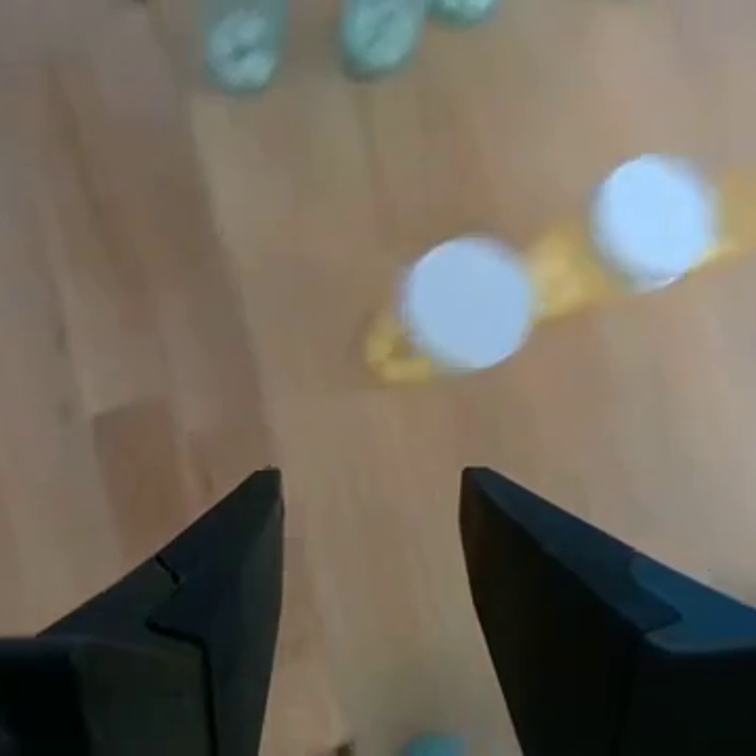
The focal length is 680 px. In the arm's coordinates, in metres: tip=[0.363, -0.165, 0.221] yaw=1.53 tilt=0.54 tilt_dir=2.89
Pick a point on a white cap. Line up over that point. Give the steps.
White cap: at (469, 303)
Spot straight below the gripper: (318, 494)
Offset right in the image ≈ 0.022 m
Offset up in the image ≈ 0.037 m
Image right, in the arm's axes = (cos(yaw), sin(yaw)) = (cos(1.53), sin(1.53)) = (0.041, 0.999)
Image up, in the arm's axes = (-sin(yaw), cos(yaw)) = (-0.999, 0.041)
Move = offset right × image right + offset up × image up = 0.022 × (0.041, 0.999) + 0.037 × (-0.999, 0.041) = (-0.036, 0.023) m
New position = tip + move = (0.363, -0.165) + (-0.036, 0.023) = (0.327, -0.142) m
Distance to move = √((-0.036)² + 0.023²) = 0.043 m
Lined up already (within 0.02 m)? 0.043 ≥ 0.02, so no
